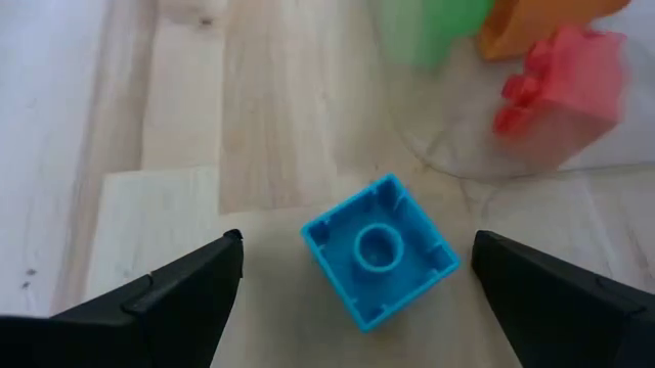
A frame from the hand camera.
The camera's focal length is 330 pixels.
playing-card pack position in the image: not found
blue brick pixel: (381, 248)
